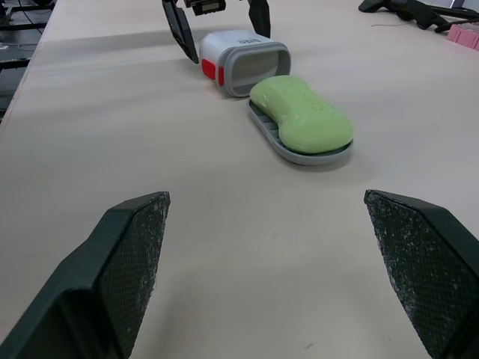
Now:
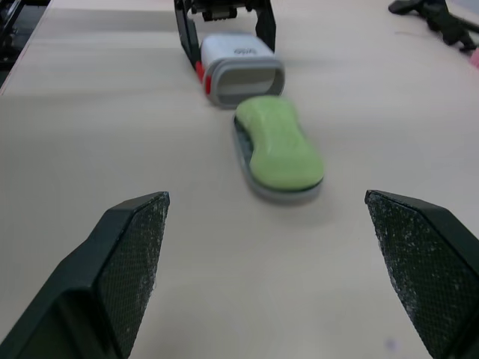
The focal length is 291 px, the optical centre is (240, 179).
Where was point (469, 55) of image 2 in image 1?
[445, 34]
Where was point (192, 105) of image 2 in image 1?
[202, 101]
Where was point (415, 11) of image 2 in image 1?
[383, 8]
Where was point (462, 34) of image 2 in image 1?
[434, 17]
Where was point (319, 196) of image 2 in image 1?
[352, 157]
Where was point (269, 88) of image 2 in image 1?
[275, 73]
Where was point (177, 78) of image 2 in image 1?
[180, 82]
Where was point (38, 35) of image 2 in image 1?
[36, 63]
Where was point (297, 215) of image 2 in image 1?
[336, 176]
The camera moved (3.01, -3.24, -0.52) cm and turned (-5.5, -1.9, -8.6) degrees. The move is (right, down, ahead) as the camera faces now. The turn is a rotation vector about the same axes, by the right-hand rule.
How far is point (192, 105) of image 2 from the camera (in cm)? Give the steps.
Match in image 1: (202, 101)
Lens distortion: small
Without the rotation = (202, 101) rotated by (5.5, 1.9, 8.6) degrees = (225, 66)
Parallax in y = 66 - 105 = -39 px
Pixels from centre = 66 - 179 = -113 px
Depth = (focal length · move down - pixels from centre · move ahead) / parallax = (291 · (-3.24) - (-113) · (-0.52)) / (-39) = (-942.84 - 58.76) / (-39) = -1001.6 / (-39) = 25.7 cm
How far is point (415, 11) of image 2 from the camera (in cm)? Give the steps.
Match in image 1: (383, 8)
Lens distortion: small
Without the rotation = (383, 8) rotated by (5.5, 1.9, 8.6) degrees = (433, -9)
Parallax in y = -9 - 11 = -20 px
Pixels from centre = -9 - 179 = -188 px
Depth = (focal length · move down - pixels from centre · move ahead) / parallax = (291 · (-3.24) - (-188) · (-0.52)) / (-20) = (-942.84 - 97.76) / (-20) = -1040.6 / (-20) = 52.0 cm
